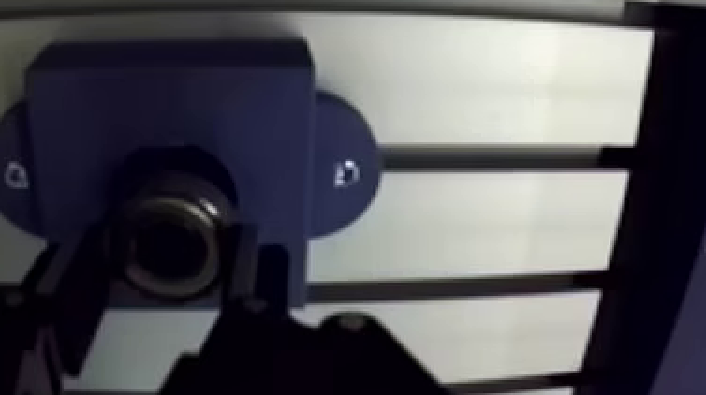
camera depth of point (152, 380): 25 centimeters.
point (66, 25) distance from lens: 19 centimeters.
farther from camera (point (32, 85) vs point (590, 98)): Point (590, 98).
